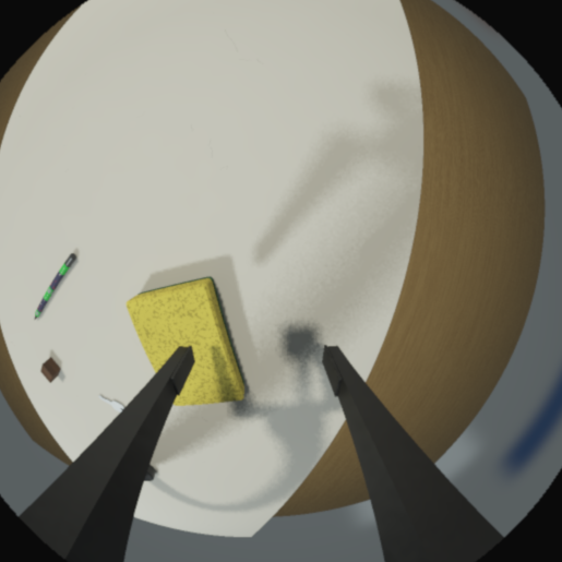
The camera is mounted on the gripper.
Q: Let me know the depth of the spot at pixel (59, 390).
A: 16.6 centimetres
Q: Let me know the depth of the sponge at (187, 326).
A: 14.4 centimetres
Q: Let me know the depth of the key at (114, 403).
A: 17.8 centimetres
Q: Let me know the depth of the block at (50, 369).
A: 14.1 centimetres
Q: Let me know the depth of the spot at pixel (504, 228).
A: 124.0 centimetres
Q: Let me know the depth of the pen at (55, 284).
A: 13.1 centimetres
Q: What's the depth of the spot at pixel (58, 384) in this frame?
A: 16.4 centimetres
